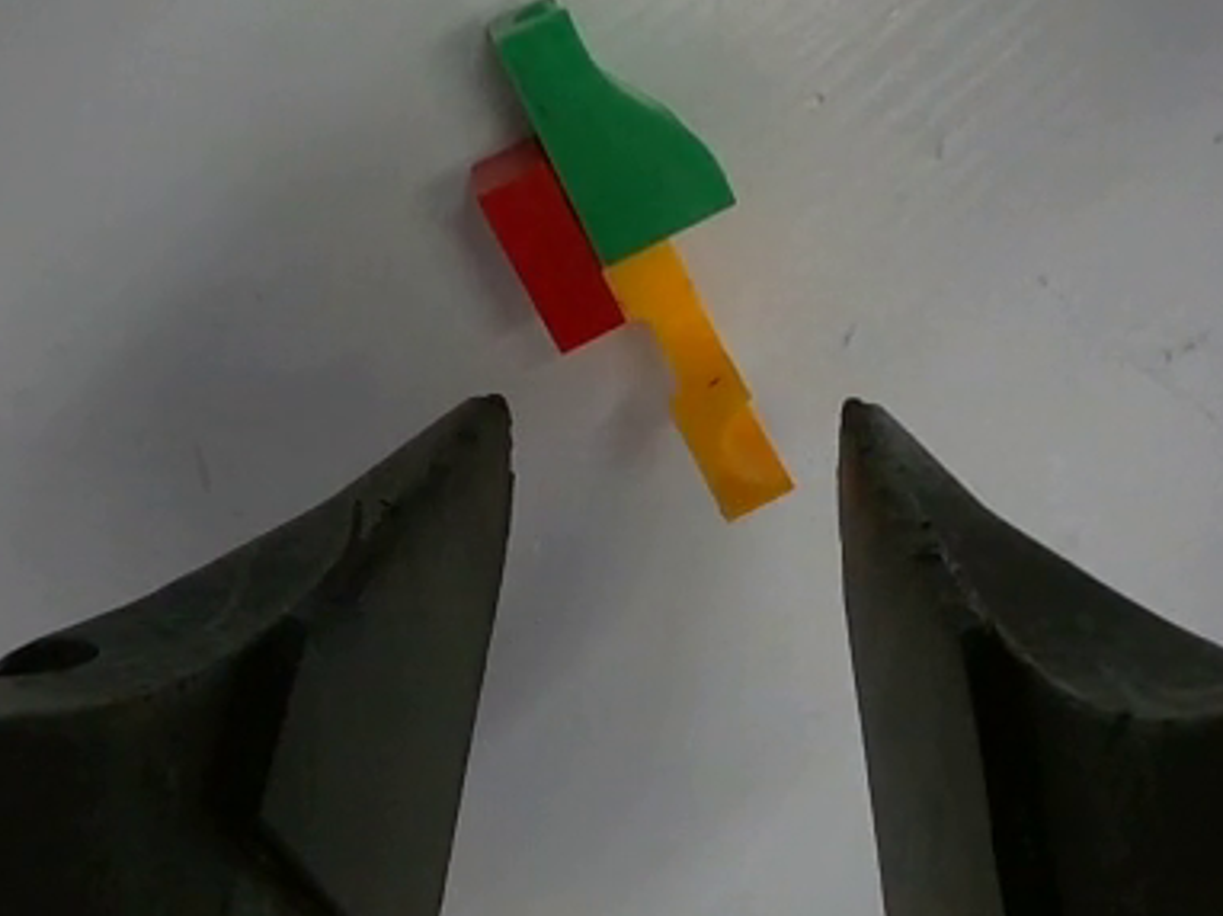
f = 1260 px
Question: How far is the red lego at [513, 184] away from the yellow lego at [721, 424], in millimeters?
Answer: 40 mm

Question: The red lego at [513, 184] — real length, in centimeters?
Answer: 2.6 cm

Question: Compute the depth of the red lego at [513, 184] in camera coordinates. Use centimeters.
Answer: 15.6 cm

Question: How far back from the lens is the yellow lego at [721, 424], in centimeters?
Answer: 16.1 cm

